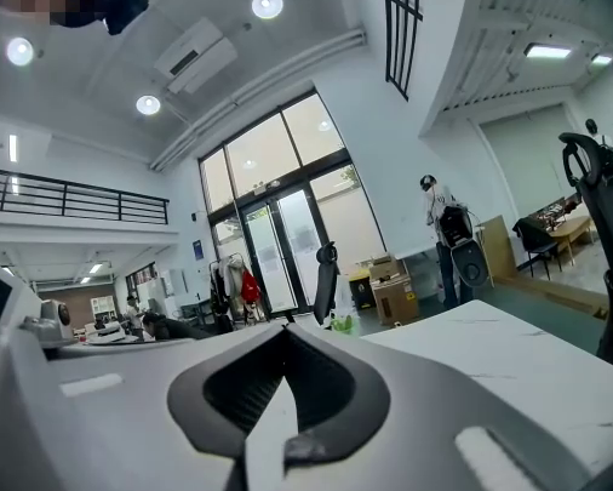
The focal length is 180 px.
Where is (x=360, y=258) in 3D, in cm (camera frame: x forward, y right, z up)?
(312.4, 92.8, -23.1)

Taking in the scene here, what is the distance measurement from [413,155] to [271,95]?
2987 mm

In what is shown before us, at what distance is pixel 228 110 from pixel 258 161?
1.371m

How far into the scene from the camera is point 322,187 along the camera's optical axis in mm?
3276

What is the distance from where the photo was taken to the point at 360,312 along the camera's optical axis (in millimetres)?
2803

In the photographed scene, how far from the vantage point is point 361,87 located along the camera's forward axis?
8.659 feet

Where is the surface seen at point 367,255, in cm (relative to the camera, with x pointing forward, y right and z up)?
(308.0, 104.2, -16.8)

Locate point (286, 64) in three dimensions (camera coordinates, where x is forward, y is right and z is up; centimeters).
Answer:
(258.1, -27.9, 345.9)

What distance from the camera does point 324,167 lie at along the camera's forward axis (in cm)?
317.0

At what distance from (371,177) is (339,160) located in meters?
0.680

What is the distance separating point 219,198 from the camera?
3922mm

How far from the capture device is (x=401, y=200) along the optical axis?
264.1cm

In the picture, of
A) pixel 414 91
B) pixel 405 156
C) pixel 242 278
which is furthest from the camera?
pixel 242 278

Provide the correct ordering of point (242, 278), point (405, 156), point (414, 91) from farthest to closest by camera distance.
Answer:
point (242, 278) > point (405, 156) > point (414, 91)

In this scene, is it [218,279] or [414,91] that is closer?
[414,91]

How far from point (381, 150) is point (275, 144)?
2.120 metres

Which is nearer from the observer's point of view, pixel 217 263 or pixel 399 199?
pixel 399 199

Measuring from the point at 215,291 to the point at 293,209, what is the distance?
7.627ft

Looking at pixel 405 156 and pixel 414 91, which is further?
pixel 405 156

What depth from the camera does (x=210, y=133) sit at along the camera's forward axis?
351.7cm

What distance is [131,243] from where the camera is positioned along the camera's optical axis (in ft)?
9.690

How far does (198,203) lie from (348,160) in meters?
3.430

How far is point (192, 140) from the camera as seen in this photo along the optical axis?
11.286 feet
